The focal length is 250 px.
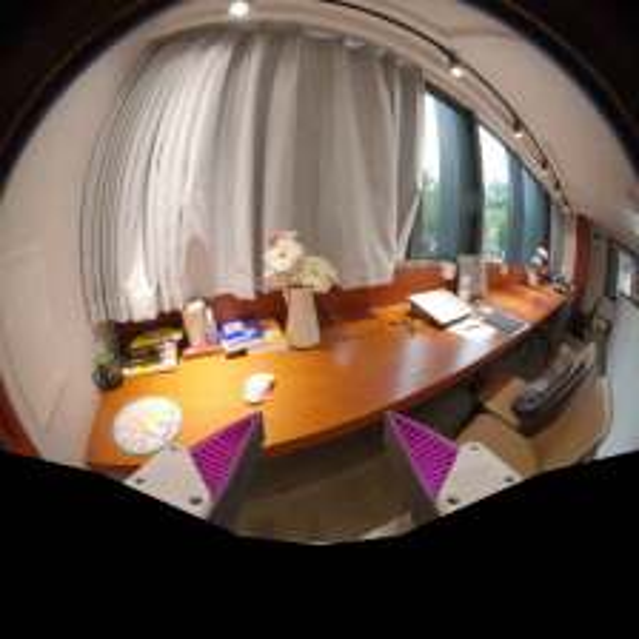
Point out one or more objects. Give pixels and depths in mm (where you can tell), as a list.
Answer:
- open laptop (443,306): 1117 mm
- long curved wooden desk (343,389): 667 mm
- office chair (594,420)
- round pale blue plate (146,426): 468 mm
- small white mouse (261,386): 616 mm

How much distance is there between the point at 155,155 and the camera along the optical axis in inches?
19.38

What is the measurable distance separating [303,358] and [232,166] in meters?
0.71

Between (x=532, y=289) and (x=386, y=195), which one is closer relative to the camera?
(x=386, y=195)

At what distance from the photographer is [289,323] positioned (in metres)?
0.87

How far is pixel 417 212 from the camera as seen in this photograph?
1.17 metres

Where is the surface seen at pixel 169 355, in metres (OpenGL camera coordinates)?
(-0.503, -0.122, -0.721)

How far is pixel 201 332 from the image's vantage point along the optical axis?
813 millimetres

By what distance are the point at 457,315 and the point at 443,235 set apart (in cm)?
70.1

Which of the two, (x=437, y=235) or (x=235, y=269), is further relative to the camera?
(x=437, y=235)

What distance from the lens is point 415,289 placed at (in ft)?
4.37

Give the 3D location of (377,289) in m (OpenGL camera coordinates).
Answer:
(0.289, 0.146, -1.222)

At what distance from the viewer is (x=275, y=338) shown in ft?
2.84

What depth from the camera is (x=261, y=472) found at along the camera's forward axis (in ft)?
3.79

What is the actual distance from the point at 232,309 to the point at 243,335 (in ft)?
0.56

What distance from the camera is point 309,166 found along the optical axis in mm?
857

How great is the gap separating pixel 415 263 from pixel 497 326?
1.856 feet

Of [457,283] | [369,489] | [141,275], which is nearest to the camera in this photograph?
[141,275]
